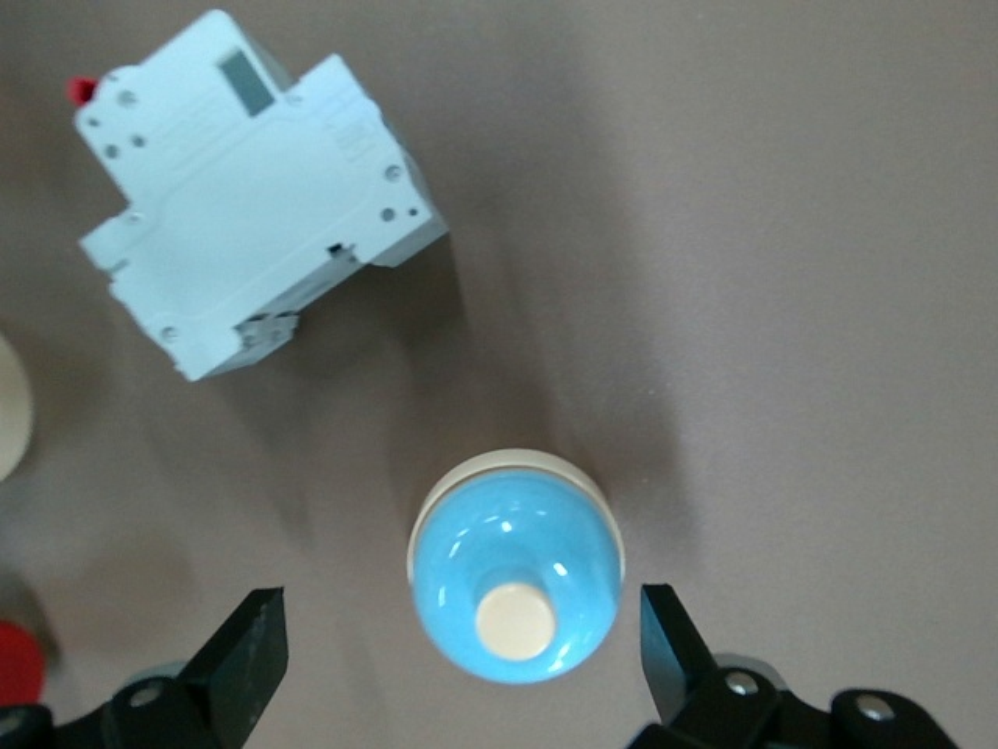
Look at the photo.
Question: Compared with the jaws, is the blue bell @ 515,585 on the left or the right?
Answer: Right.

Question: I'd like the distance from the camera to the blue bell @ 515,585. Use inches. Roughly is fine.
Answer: 6 in.

